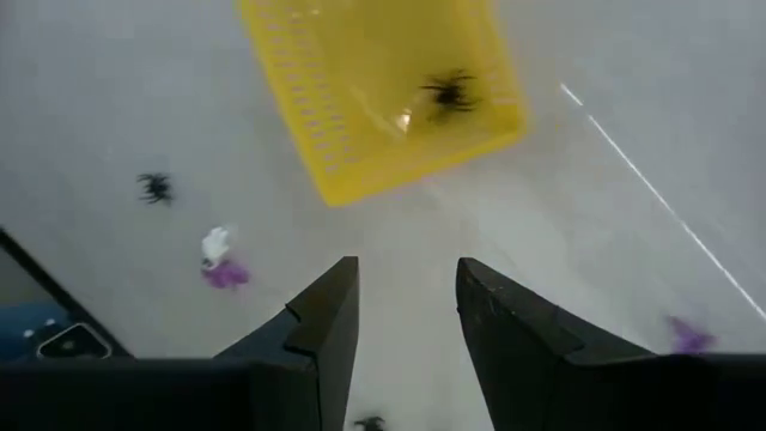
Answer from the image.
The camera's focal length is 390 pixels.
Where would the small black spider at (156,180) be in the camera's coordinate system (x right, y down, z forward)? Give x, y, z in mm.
(-179, -26, 308)
